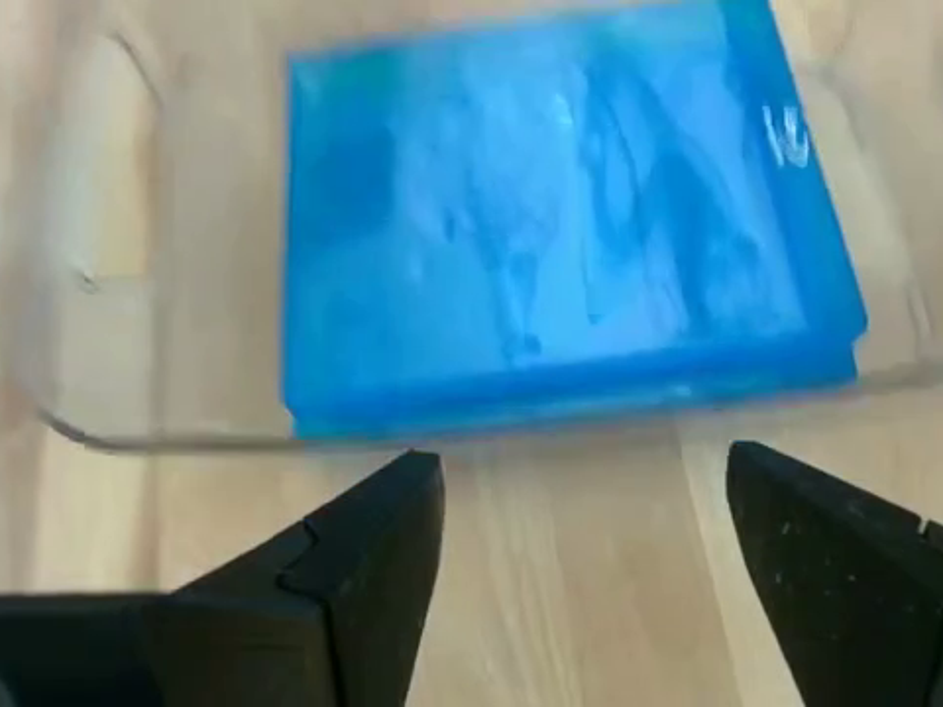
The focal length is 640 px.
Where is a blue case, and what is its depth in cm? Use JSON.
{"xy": [566, 256], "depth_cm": 19.2}
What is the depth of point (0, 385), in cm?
25.1
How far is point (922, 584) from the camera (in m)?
0.06
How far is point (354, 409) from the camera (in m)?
0.19
